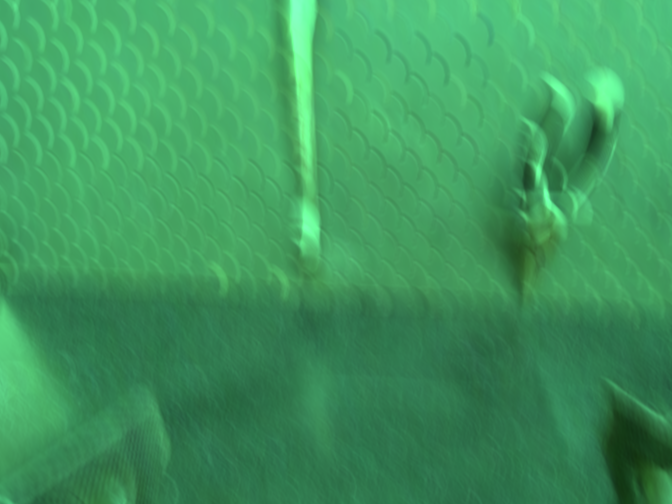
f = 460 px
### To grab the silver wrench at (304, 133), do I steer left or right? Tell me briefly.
To line up with the silver wrench at (304, 133), the gripper must shift left.

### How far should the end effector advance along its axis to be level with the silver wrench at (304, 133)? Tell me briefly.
To be level with the silver wrench at (304, 133), the gripper must still advance 24.1cm.

